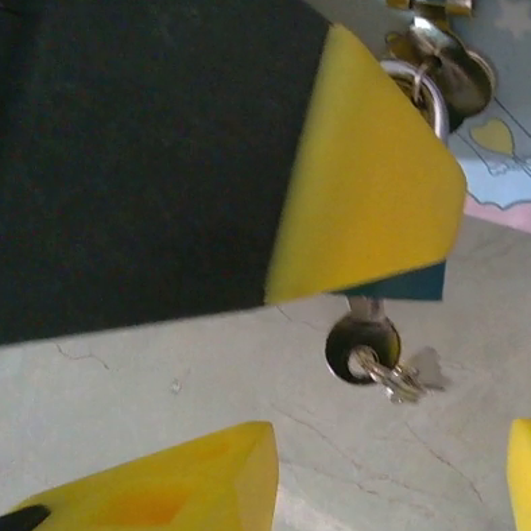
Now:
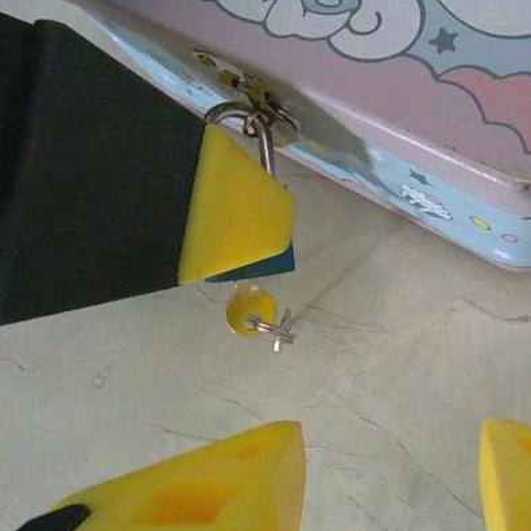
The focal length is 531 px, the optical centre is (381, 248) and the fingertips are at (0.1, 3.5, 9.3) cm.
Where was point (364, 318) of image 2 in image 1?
[443, 352]
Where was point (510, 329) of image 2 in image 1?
out of view
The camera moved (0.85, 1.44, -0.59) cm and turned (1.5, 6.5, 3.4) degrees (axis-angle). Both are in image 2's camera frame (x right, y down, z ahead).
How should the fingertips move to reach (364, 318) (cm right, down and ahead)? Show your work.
Match in image 1: (443, 352)
Lens distortion: small
With the camera's turn undone = (443, 352) rotated by (-1.5, -6.5, -3.4) degrees = (389, 364)
Disparity in y = 364 - 318 = 46 px
Pixels from centre = 364 - 248 = 116 px
Depth = (focal length * move down - pixels from centre * move ahead) / disparity = (531 * 1.44 - 116 * (-0.59)) / 46 = (764.64 - (-68.44)) / 46 = 833.08 / 46 = 18.1 cm
Right of the camera = (x - centre x) * depth / focal length = (364 - 381) * 18.1 / 531 = -0.6 cm
Down from the camera = (y - centre y) * depth / focal length = (318 - 248) * 18.1 / 531 = 2.4 cm
From the fingertips = (right, down, depth) - fingertips = (-0.6, 2.4, 18.1) - (0.1, 3.5, 9.3) = (-0.7, -1.1, 8.8) cm
Is that point where the fingertips would close? no
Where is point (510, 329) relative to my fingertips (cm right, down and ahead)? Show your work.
Match in image 1: out of view, so can't triangulate
Depth by eye ~ 17.1 cm
Right of the camera = (x - centre x) * depth / focal length = (510 - 381) * 17.1 / 531 = 4.2 cm
Down from the camera = (y - centre y) * depth / focal length = (329 - 248) * 17.1 / 531 = 2.6 cm
From the fingertips = (right, down, depth) - fingertips = (4.2, 2.6, 17.1) - (0.1, 3.5, 9.3) = (4.1, -0.9, 7.8) cm
Is that point where the fingertips would close? no
